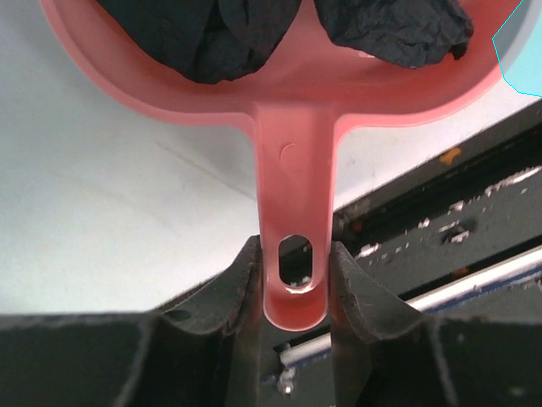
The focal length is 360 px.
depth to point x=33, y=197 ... 182 mm
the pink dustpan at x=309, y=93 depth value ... 120 mm
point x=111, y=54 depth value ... 114 mm
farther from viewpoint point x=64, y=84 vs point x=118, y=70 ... Point x=64, y=84
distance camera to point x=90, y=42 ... 109 mm
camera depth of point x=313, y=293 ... 136 mm
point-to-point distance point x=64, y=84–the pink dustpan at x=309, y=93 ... 98 mm
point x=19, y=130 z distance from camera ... 163 mm
